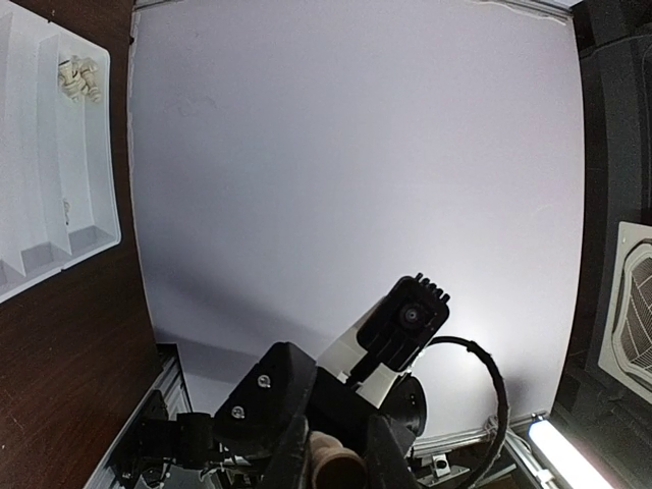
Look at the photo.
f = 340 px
foreground pick, the spot at (579, 132) vs the spot at (163, 58) = the spot at (163, 58)
closer to viewer the spot at (68, 346) vs the spot at (180, 263) = the spot at (68, 346)
depth to the spot at (510, 456) = 60 centimetres
depth reading for the spot at (224, 80) = 55 centimetres
distance from the spot at (163, 58) to the spot at (180, 263) = 40 centimetres
the spot at (161, 167) range from camera = 57 centimetres
3D dist the spot at (224, 80) to the spot at (68, 346) = 50 centimetres
